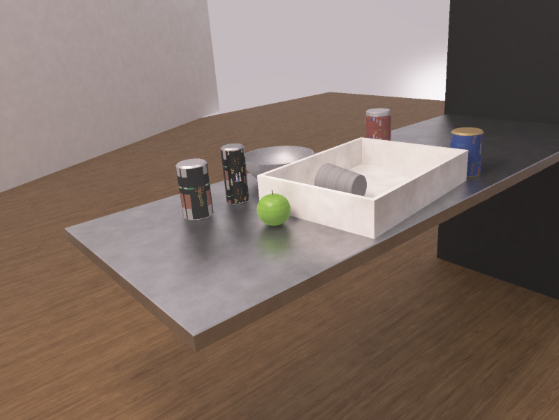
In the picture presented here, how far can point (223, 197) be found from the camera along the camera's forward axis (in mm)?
1165

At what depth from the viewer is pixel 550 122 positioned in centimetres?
162.2

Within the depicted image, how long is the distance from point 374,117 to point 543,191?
0.724 metres

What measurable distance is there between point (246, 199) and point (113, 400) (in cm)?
81.2

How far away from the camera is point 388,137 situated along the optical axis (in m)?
1.495

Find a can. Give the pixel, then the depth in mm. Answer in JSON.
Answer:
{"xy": [194, 189], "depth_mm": 1003}

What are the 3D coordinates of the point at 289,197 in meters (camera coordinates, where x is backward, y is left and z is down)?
(-1.005, -0.021, -0.027)

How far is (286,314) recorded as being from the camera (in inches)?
71.46

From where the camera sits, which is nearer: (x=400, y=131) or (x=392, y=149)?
(x=392, y=149)

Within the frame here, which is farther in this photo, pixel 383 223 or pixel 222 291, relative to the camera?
pixel 383 223

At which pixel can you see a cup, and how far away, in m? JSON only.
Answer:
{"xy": [340, 180], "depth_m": 1.014}

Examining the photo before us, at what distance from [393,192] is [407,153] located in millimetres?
359

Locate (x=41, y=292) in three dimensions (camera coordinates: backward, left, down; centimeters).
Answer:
(-211.5, 104.8, 36.2)

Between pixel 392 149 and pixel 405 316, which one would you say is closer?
pixel 392 149

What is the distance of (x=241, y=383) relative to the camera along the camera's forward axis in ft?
4.857

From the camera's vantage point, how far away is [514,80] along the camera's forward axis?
5.492ft

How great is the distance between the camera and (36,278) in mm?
2237

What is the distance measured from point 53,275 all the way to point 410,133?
172.9 cm

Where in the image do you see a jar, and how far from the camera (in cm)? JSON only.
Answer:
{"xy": [378, 124], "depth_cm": 146.9}

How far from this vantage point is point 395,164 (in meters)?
1.259
